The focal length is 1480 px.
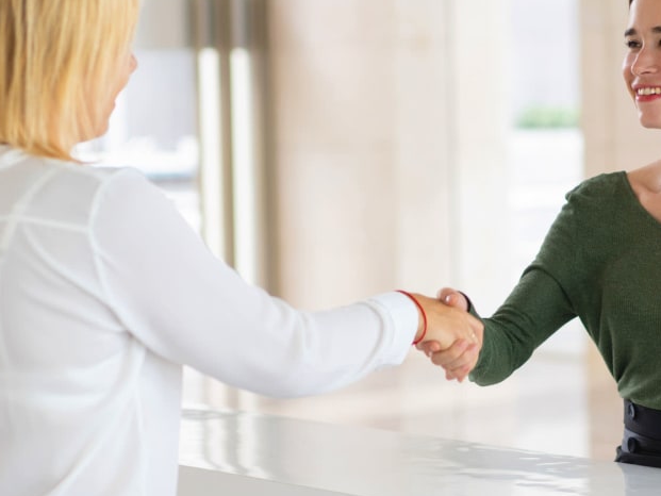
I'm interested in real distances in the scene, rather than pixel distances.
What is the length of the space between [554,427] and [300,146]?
15.0ft

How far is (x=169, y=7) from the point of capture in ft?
38.3

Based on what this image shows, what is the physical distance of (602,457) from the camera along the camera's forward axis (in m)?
7.11

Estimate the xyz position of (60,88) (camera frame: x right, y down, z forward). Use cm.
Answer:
(-32, -19, 175)

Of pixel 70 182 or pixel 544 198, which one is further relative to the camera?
pixel 544 198

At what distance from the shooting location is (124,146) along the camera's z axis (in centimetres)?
1200

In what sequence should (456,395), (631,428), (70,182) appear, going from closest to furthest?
(70,182)
(631,428)
(456,395)

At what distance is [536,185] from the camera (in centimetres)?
1141

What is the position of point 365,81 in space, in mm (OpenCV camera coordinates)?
(271, -1284, 11424)

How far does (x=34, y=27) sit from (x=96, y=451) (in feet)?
1.65

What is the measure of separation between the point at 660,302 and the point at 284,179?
951 cm

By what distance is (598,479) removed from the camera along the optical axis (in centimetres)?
232

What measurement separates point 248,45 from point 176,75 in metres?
0.65

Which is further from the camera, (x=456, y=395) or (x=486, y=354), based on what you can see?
(x=456, y=395)

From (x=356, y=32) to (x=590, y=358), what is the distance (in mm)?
3200

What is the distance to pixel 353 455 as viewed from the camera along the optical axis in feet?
8.64

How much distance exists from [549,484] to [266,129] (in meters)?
10.1

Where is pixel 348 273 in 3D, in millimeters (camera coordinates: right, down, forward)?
(144, 198, 11770)

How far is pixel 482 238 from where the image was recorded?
457 inches

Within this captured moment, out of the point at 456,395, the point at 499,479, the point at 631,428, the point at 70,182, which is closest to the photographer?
the point at 70,182

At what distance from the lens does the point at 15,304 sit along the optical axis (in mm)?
1739

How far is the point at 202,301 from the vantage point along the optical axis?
1770mm

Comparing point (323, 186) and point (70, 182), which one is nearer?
point (70, 182)
